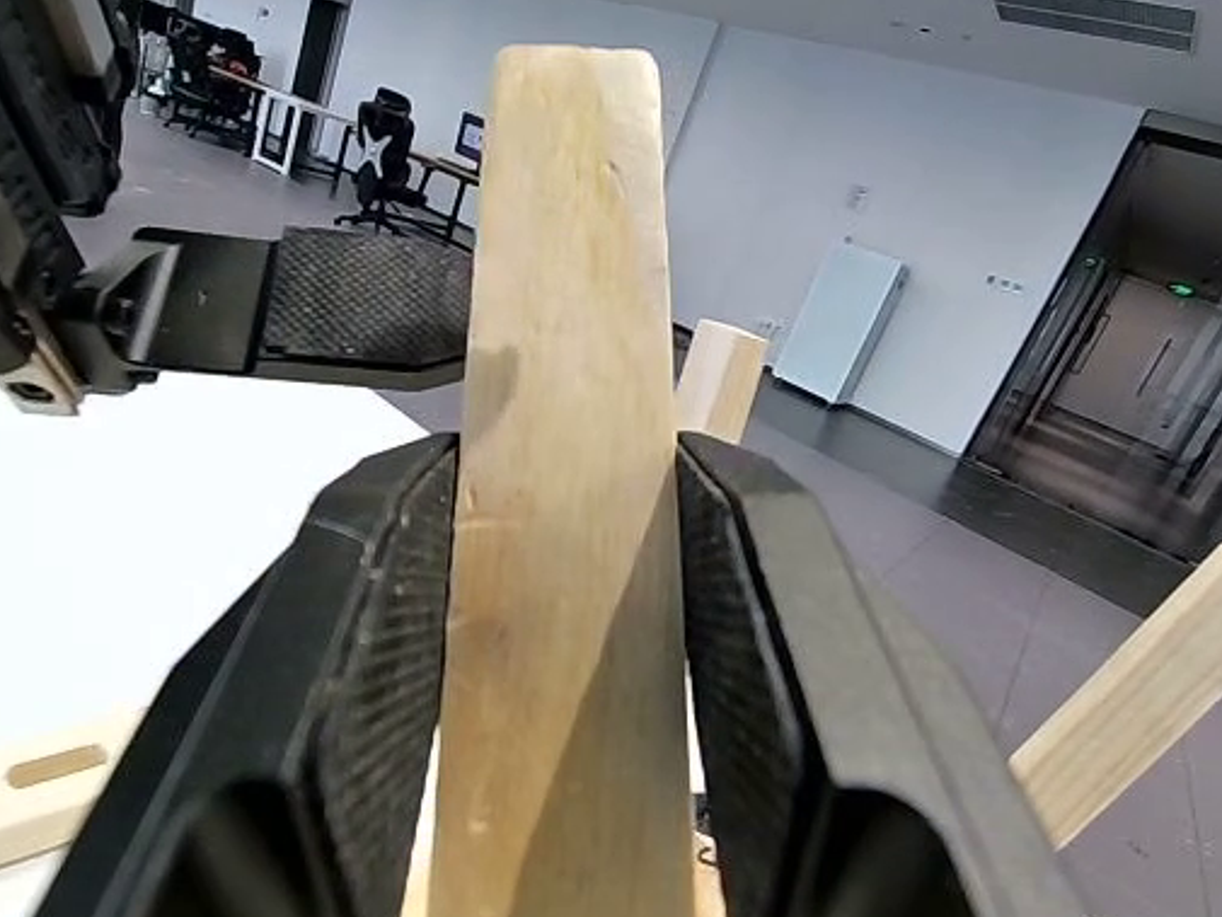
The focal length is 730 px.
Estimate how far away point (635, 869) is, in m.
0.082
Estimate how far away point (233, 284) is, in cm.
12.4
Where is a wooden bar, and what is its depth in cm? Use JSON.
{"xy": [572, 211], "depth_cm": 10.6}
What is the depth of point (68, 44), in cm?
10.7
